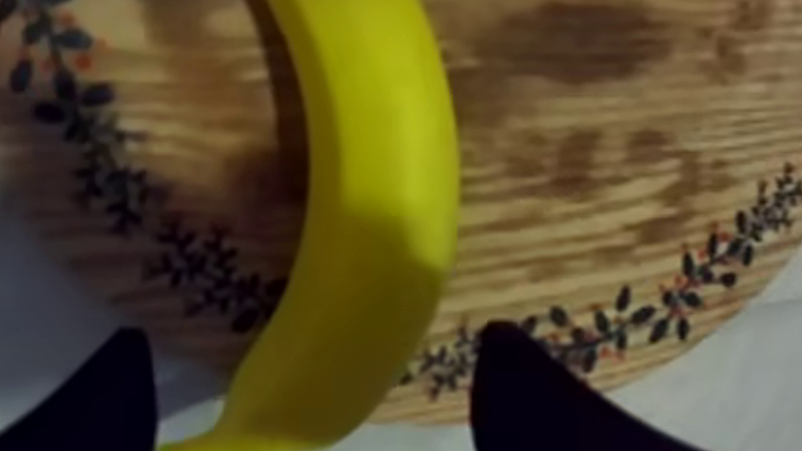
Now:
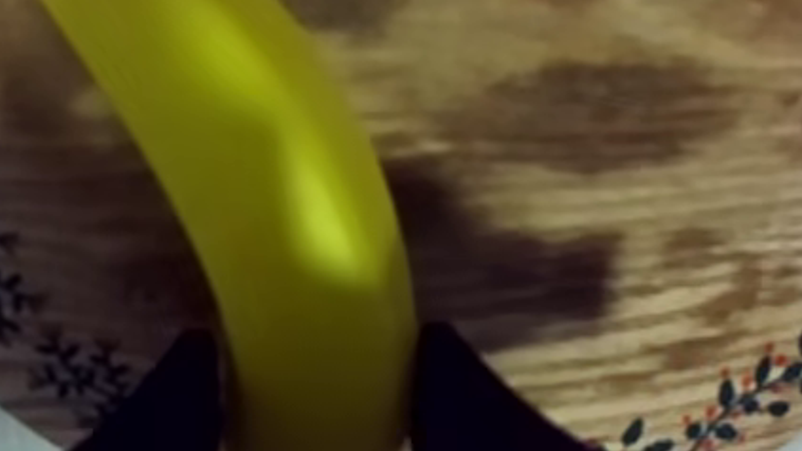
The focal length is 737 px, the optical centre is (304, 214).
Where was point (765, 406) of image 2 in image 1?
[718, 277]
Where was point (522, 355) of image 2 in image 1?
[536, 232]
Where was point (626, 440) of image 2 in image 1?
[619, 306]
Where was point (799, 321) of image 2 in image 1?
[733, 203]
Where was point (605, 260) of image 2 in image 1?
[589, 154]
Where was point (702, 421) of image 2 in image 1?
[673, 289]
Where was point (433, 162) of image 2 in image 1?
[469, 74]
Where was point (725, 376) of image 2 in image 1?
[685, 249]
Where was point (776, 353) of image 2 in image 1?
[720, 231]
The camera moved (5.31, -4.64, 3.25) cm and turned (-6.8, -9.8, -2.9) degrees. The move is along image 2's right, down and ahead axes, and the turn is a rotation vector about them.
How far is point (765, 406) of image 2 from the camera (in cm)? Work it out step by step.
Same point in image 1: (718, 277)
Lens distortion: too large to triangulate
Depth ≈ 16.2 cm
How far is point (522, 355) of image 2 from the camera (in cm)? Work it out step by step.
Same point in image 1: (536, 232)
Lens distortion: too large to triangulate
Depth ≈ 15.9 cm
